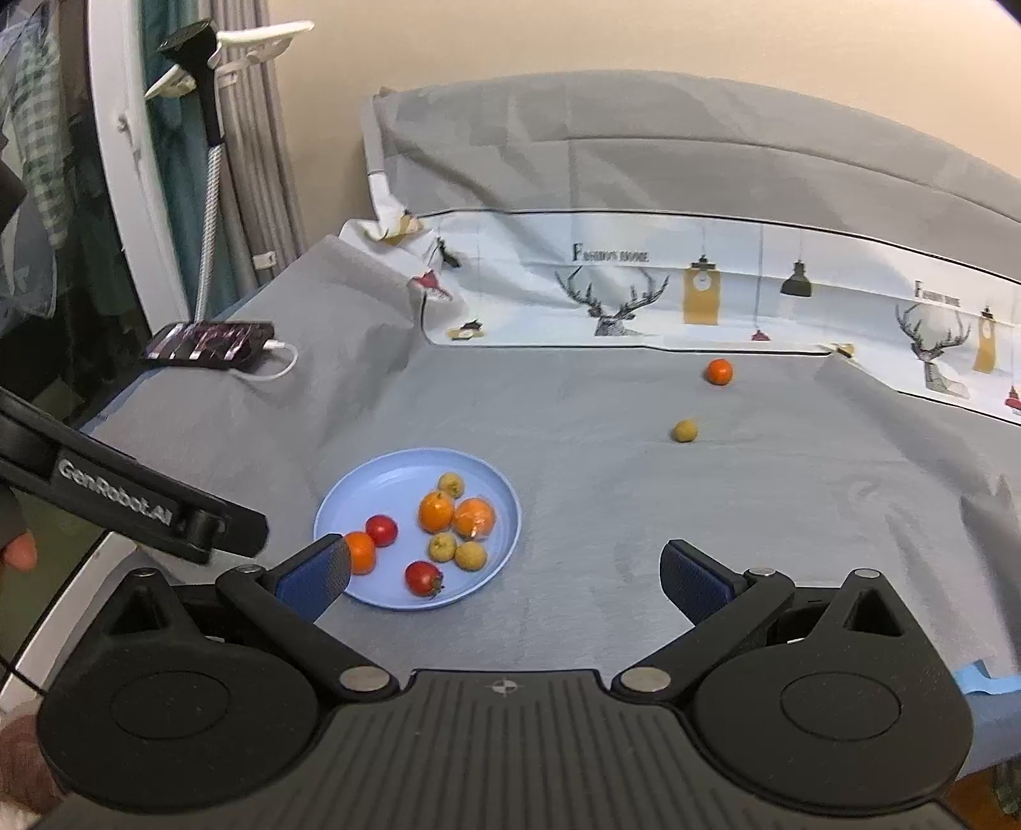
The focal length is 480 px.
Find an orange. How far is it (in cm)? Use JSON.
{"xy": [438, 505], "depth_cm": 43.6}
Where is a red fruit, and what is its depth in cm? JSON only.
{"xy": [381, 528], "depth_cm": 43.1}
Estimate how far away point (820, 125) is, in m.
0.538
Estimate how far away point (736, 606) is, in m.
0.075
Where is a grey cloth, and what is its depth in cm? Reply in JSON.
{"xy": [657, 142], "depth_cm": 63.5}
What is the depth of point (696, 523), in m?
0.451
